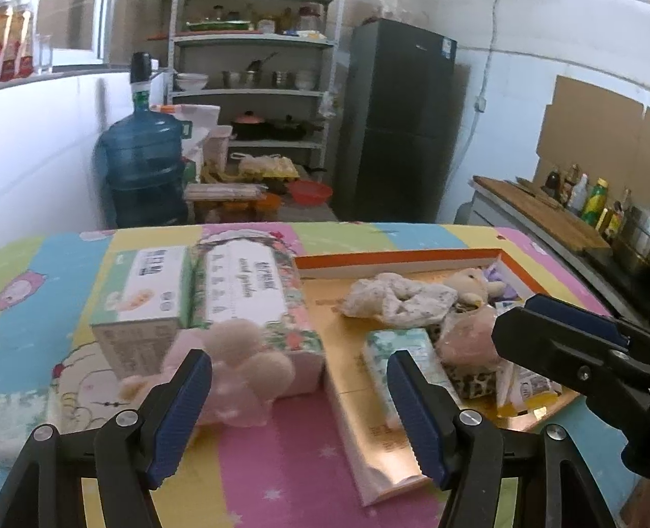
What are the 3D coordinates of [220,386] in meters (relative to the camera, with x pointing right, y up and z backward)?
(-0.050, -0.059, -0.138)

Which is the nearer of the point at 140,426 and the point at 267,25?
the point at 140,426

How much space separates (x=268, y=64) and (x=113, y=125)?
58.15 inches

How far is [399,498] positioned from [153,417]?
166 millimetres

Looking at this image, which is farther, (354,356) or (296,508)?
(354,356)

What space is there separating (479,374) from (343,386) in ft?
0.37

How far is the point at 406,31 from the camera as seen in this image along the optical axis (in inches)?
56.73

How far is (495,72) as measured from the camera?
4.902 feet

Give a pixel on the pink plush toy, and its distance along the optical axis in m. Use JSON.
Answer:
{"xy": [241, 366], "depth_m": 0.141}

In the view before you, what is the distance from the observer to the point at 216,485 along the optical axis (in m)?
0.15

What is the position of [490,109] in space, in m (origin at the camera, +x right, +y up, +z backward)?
(1.068, 0.981, -1.631)

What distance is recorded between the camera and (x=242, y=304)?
20.6 cm

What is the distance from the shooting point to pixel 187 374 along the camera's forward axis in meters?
0.09

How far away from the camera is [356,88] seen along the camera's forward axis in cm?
184.8

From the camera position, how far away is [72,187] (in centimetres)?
58.7

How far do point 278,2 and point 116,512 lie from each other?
96.15 inches

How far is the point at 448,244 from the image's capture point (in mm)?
457

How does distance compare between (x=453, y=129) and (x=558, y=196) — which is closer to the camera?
(x=558, y=196)
